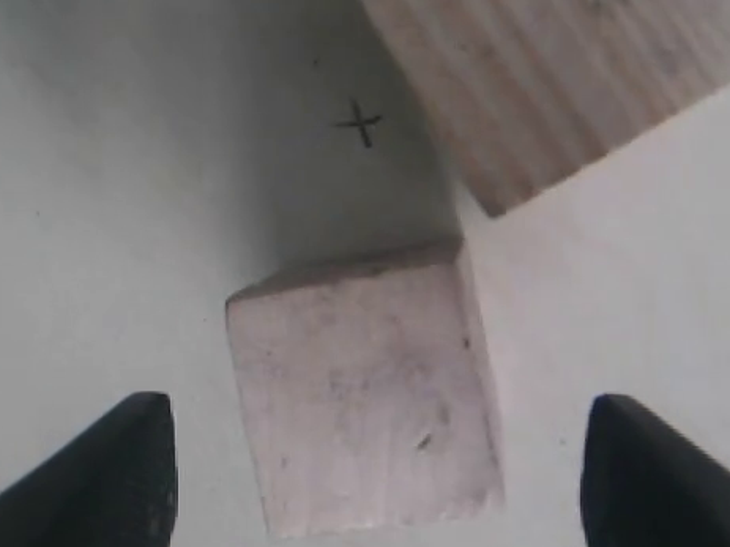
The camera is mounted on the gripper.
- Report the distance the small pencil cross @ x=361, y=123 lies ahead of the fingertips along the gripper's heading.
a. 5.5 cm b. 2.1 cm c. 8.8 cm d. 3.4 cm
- a
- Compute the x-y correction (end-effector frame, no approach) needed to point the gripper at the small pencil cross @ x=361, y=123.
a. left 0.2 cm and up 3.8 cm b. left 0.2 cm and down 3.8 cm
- a
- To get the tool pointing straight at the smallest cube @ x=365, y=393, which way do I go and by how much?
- Left 0.1 cm and up 0.6 cm.
